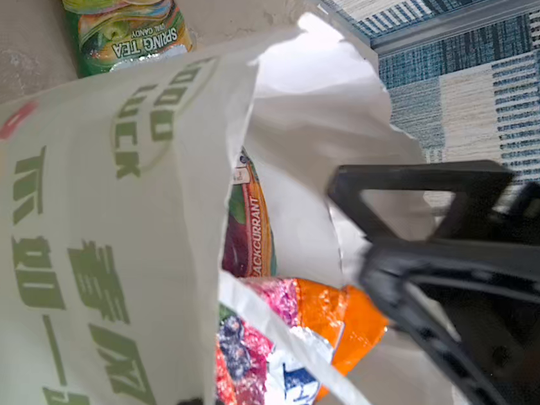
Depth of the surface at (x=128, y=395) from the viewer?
99 mm
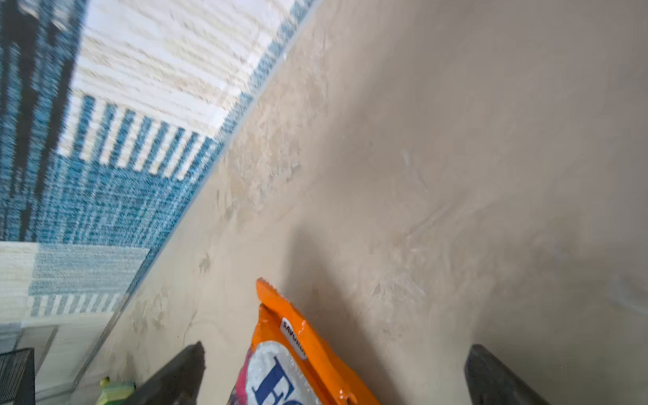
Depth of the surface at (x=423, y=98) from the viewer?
127 mm
